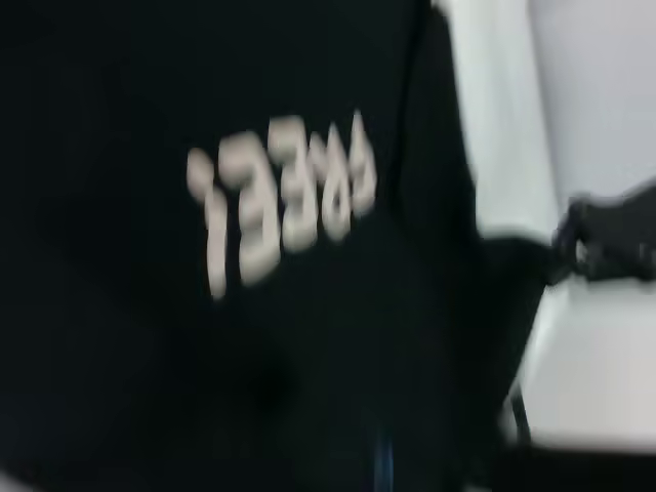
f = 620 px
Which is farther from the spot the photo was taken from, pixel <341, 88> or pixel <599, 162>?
Pixel <599, 162> is further away.

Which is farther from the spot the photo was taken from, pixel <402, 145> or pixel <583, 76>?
Pixel <583, 76> is further away.

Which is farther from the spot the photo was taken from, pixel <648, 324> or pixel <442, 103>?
Pixel <648, 324> is further away.

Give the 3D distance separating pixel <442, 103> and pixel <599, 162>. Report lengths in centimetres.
I get 47.1 cm.

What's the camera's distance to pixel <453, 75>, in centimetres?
Maybe 53.9 cm.

